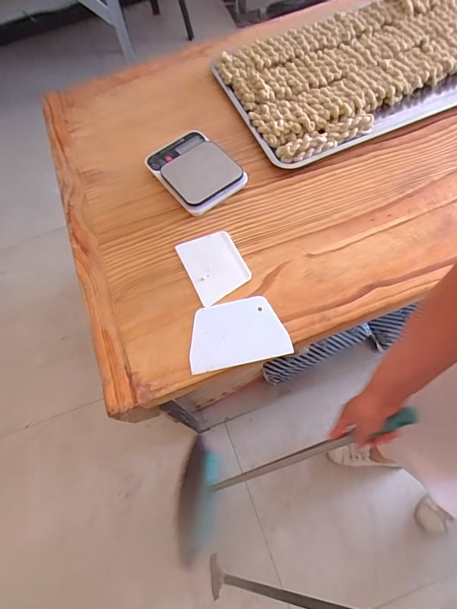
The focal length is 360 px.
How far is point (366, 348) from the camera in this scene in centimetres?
114.1

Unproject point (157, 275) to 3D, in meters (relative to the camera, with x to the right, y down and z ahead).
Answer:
(-0.123, -0.050, 0.630)

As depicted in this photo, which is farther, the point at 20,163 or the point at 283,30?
the point at 20,163

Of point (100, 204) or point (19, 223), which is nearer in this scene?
point (100, 204)

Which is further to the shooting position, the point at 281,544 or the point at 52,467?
the point at 52,467

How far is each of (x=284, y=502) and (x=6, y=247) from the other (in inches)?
54.12

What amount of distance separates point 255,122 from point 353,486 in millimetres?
1009

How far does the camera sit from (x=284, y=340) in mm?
562

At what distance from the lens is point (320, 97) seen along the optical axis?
0.715 m

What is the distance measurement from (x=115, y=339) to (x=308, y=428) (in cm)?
78.2

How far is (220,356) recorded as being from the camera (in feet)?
1.836

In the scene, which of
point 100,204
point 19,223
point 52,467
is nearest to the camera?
point 100,204

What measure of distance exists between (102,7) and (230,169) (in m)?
1.072

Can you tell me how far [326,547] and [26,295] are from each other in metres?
1.253

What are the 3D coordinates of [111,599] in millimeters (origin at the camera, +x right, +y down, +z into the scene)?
(-320, 811, 997)

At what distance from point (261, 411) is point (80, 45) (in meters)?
1.586

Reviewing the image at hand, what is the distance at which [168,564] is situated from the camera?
1006 mm

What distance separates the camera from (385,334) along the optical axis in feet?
3.536

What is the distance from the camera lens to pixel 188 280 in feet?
2.035

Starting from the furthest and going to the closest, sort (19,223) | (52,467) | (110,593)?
(19,223) > (52,467) > (110,593)

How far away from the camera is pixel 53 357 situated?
124.0 centimetres

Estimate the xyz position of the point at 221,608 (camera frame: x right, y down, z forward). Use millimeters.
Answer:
(-19, 818, 976)

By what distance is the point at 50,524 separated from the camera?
1058mm
